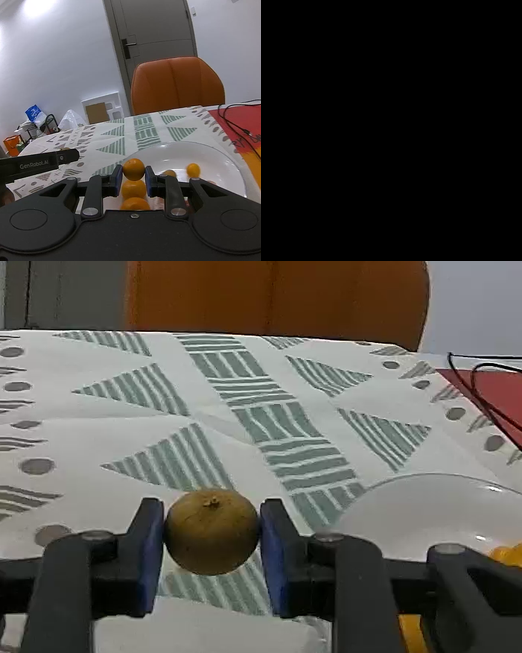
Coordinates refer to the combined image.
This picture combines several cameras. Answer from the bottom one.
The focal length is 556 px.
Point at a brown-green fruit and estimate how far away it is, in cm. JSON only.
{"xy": [211, 530], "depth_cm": 13.0}
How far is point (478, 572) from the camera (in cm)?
8.8
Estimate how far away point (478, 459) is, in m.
0.381
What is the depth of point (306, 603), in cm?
10.0
